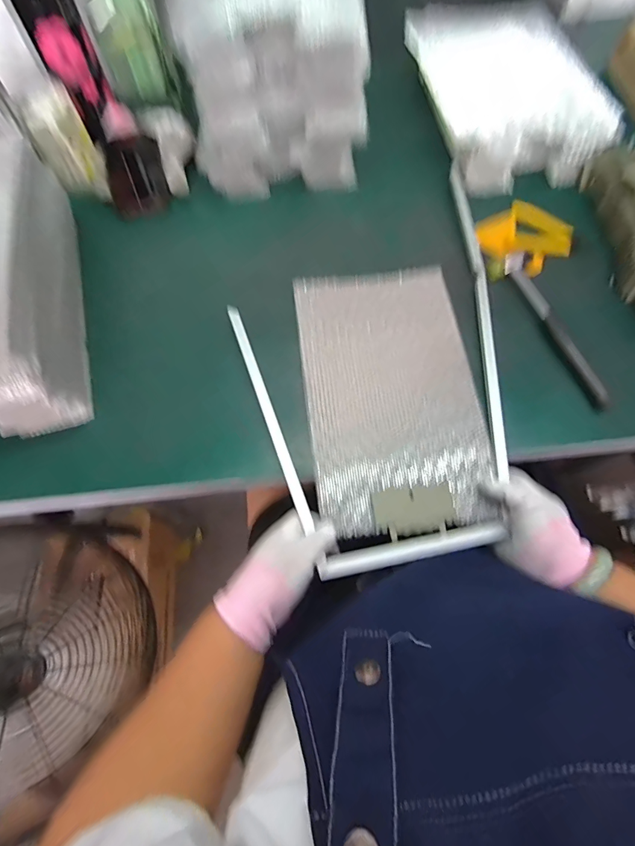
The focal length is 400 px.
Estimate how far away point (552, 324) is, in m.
0.49
